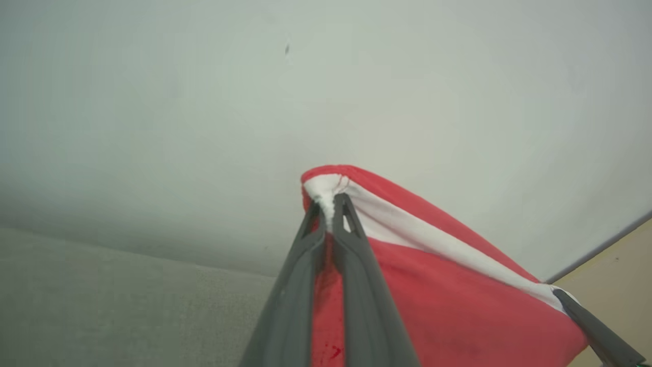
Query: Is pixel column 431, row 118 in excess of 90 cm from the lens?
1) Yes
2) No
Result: 2
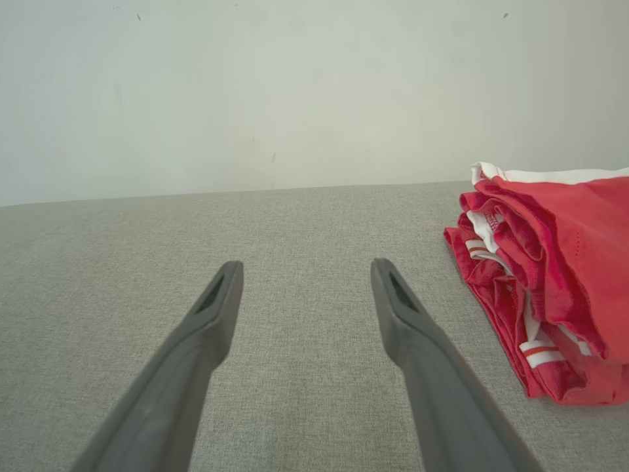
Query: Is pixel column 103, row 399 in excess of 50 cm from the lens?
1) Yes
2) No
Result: 2
